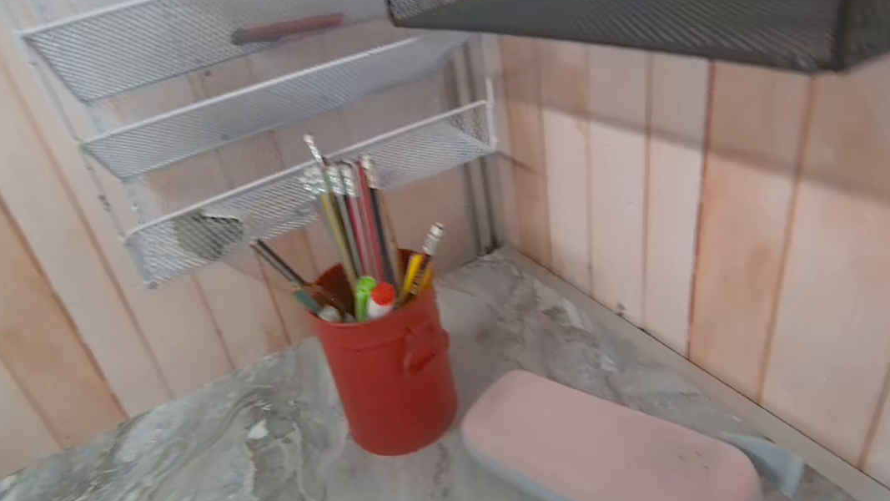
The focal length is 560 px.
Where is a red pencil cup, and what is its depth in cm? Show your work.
Pixel: (389, 356)
Edges: (340, 393), (448, 360)
Apparent size = √((448 - 340)² + (393 - 360)²) = 113 px
Physical size ≈ 8.2 cm
Depth = focal length · physical size / apparent size = 560 · 8.2 / 113 = 40.6 cm
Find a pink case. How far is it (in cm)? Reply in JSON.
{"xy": [627, 471], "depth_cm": 32.3}
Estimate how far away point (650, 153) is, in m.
0.43
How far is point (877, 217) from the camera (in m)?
0.30
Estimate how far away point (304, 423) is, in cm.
47.1
